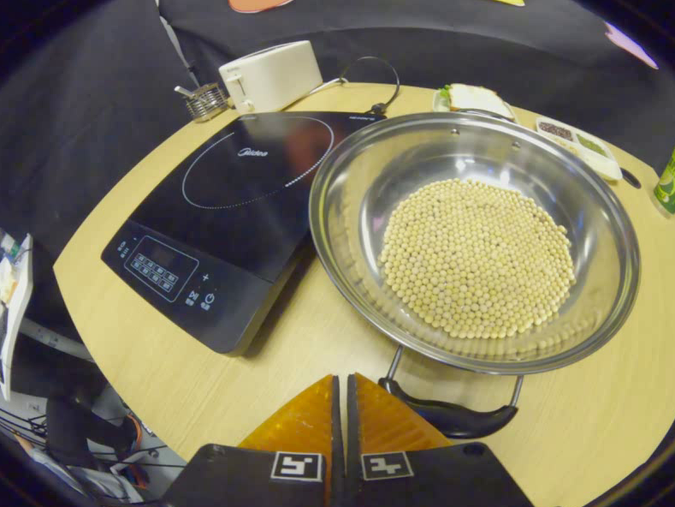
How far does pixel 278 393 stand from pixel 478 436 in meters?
0.155

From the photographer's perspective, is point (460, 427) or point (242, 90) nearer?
point (460, 427)

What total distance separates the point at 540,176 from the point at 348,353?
0.956 feet

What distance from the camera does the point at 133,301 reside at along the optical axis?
26.4 cm

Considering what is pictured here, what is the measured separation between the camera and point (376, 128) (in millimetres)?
248

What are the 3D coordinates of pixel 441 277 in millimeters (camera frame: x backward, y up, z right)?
(-217, -22, 86)

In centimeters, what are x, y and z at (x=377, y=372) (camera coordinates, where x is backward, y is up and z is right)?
(-19.3, -10.3, 3.1)

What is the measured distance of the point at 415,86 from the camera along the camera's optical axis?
0.591m

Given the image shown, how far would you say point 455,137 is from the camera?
0.259 m

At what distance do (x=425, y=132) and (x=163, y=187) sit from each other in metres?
0.321

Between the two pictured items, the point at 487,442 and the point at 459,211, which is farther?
the point at 459,211

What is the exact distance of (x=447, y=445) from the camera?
0.067 meters

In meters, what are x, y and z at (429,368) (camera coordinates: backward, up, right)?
(-0.187, -0.100, 0.072)

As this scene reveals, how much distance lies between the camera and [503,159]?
25.5 cm

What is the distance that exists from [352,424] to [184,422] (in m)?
0.199

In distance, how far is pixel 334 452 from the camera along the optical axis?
6.8 cm

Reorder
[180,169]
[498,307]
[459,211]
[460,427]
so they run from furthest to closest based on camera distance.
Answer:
[180,169] > [459,211] > [498,307] > [460,427]

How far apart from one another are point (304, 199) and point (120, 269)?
0.212 metres

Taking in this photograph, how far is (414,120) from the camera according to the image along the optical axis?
0.827 ft

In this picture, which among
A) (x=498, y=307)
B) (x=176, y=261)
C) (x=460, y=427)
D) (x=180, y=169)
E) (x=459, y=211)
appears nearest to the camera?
(x=460, y=427)

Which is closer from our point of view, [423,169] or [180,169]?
[423,169]

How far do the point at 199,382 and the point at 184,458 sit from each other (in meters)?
0.095

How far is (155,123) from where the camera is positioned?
0.591 meters
